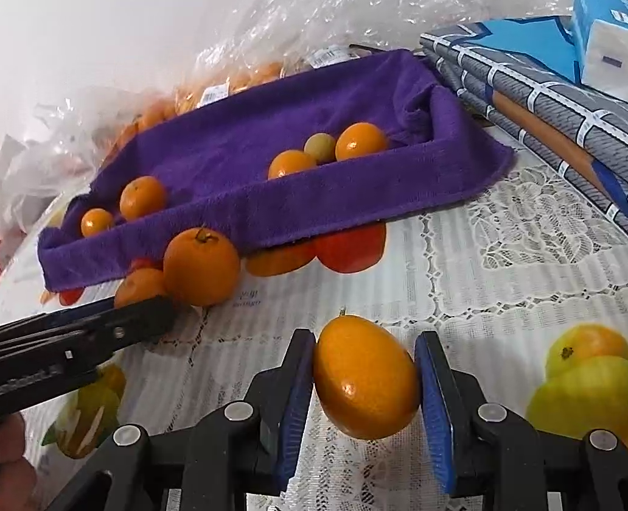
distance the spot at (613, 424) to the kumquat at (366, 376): 9.1 centimeters
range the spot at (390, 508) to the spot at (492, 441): 6.0 centimeters
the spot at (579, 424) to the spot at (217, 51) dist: 56.3 centimeters
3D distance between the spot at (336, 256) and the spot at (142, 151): 31.3 centimeters
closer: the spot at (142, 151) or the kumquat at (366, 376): the kumquat at (366, 376)
